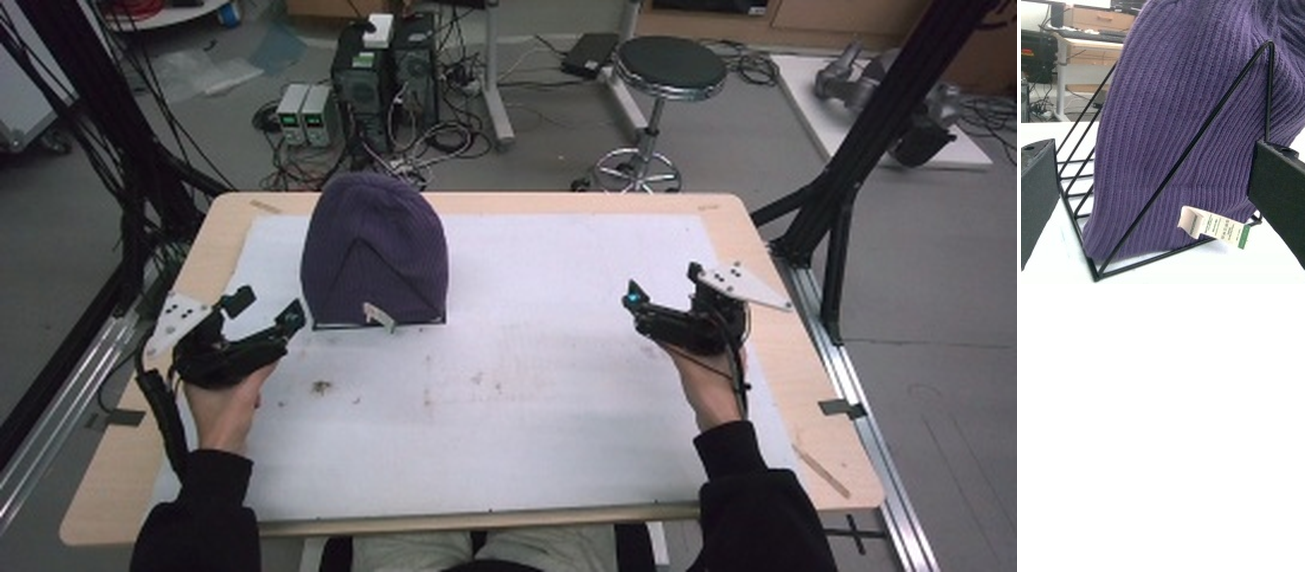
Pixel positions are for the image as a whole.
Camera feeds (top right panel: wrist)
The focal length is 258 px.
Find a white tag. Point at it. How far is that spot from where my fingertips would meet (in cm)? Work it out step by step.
Where the fingertips would meet: at (1150, 158), depth: about 11.4 cm
White tag: at (1214, 226), depth: about 22.2 cm
Forward = object depth - fingertip depth = 22.2 - 11.4 = 10.8 cm
Right of the fingertips: about 6.5 cm
Down from the fingertips: about 6.6 cm
Total distance = sqrt(forward^2 + right^2 + down^2) = sqrt(10.8^2 + 6.5^2 + 6.6^2) = 14.2 cm
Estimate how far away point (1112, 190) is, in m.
0.179
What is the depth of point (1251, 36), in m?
0.172
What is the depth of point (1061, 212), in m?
0.250
